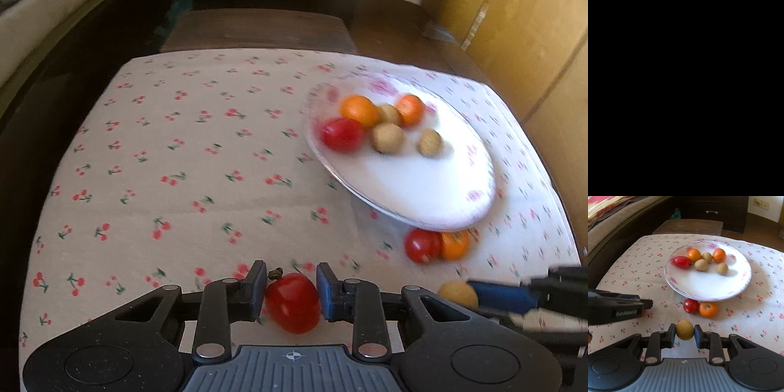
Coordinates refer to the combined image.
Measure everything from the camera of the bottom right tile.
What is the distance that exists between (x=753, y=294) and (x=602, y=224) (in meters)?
0.513

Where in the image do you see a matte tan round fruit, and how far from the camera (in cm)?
[684, 332], 13.0 cm

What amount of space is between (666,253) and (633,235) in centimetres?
26.1

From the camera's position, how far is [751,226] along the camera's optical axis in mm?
842

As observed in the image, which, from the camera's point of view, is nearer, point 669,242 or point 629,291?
point 629,291

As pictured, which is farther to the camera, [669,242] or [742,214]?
[742,214]

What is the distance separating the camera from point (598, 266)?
294 mm

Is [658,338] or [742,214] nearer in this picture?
[658,338]

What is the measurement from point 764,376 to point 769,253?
14.40 inches

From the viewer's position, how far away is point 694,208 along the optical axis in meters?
0.702

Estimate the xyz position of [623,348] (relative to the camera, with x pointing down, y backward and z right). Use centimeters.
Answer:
(4.0, -6.8, -4.7)

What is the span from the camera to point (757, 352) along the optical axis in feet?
0.179

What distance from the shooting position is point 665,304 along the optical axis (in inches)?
8.68

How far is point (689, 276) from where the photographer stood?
24.6 centimetres

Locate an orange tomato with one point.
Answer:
(708, 309)

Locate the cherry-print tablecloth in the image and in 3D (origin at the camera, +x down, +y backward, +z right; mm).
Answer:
[758, 316], at (41, -179, 139)

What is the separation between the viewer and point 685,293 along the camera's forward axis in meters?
0.192

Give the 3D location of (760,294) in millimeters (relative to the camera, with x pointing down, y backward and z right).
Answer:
(-2, -203, 161)

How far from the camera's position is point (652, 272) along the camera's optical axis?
0.275 m

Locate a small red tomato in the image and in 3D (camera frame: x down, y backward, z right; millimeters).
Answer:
(690, 305), at (20, -190, 9)

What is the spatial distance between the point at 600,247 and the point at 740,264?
45.8 cm
